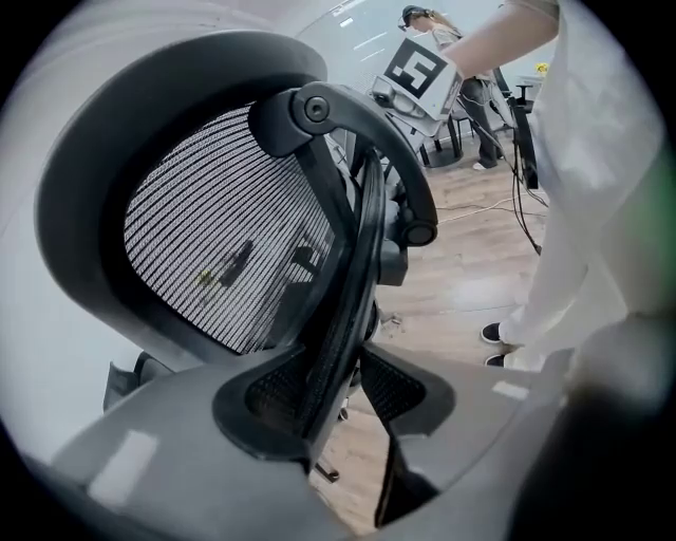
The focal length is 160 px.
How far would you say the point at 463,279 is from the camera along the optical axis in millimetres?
860

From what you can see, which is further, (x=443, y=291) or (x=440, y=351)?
(x=443, y=291)

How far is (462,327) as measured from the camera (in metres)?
0.730

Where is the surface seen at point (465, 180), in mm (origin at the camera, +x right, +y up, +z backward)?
(1330, 898, -1246)

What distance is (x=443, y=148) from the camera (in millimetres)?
1759

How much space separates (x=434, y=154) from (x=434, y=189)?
0.933m

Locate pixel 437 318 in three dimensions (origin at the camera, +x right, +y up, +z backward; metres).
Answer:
(0.624, -0.314, -0.853)

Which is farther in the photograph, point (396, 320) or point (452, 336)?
point (396, 320)

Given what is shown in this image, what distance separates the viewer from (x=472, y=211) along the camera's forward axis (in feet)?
3.407

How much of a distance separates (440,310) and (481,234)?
65.3 centimetres

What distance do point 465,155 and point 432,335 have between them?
2.168 meters

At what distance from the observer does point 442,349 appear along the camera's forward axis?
742 millimetres

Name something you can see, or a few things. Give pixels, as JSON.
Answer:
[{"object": "backrest", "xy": [222, 243]}]

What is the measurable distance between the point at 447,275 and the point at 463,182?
3.646 ft

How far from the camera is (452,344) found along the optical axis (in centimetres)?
71.6

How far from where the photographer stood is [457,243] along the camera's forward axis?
100.7 centimetres

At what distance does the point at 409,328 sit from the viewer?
93.9cm
